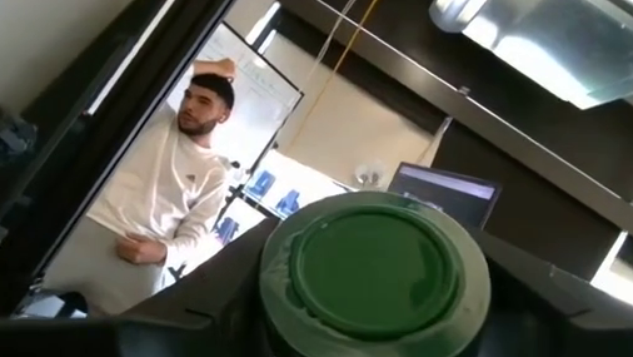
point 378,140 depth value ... 8.9 feet.
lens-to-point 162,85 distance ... 1.2 feet.
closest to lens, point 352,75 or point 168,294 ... Point 168,294.
